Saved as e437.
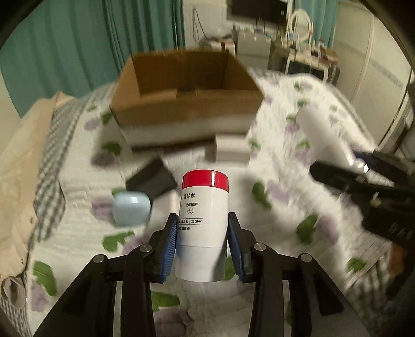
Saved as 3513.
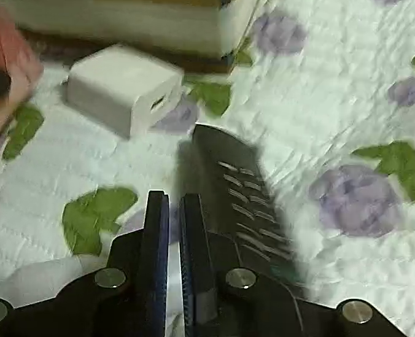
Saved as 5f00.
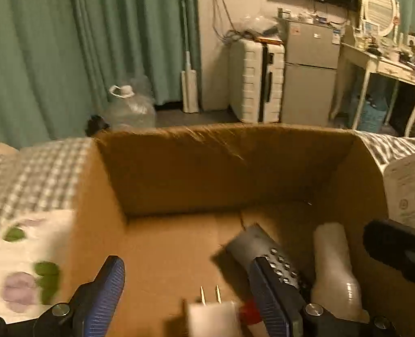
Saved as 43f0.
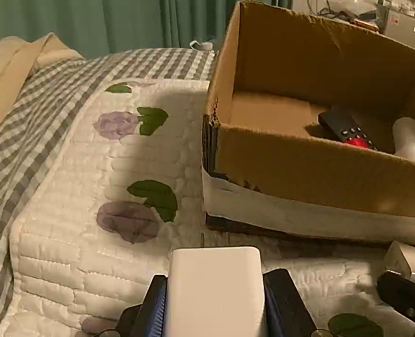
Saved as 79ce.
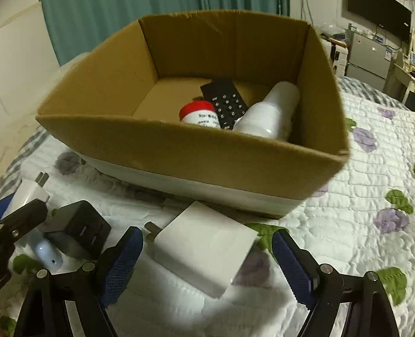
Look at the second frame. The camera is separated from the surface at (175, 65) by 24.8 centimeters.
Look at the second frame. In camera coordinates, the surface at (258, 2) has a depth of 24.9 centimeters.
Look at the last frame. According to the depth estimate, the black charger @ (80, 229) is 11.7 centimeters from the camera.
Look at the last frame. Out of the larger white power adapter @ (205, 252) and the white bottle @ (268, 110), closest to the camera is the larger white power adapter.
